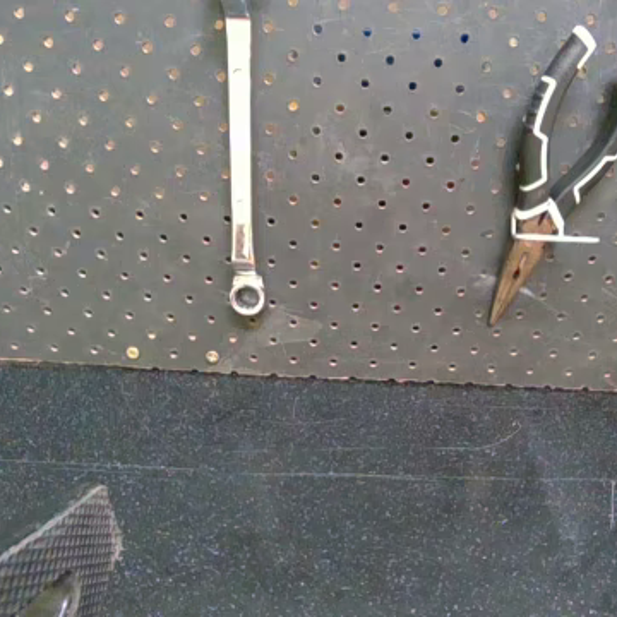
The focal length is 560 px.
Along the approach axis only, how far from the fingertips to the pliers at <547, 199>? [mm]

247 millimetres

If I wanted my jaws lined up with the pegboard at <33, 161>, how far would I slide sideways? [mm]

left by 209 millimetres

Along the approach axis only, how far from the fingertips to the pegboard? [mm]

237 millimetres

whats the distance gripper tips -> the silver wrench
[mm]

266 millimetres

